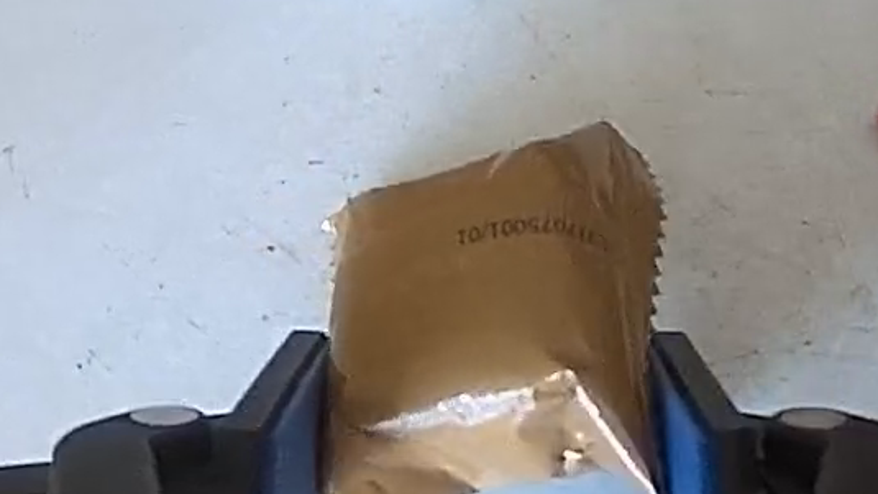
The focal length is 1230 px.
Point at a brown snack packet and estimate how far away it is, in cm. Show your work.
Location: (496, 288)
Edge pixels: (332, 341), (646, 347)
Span in the image = sqrt((646 - 332)**2 + (347 - 341)**2) = 314 px
Real span ~ 3.7 cm
Distance = focal length * real span / span in the image = 1230 * 3.7 / 314 = 14.5 cm
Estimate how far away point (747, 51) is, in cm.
22.2
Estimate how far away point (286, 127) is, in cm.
20.9
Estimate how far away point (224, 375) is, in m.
0.174
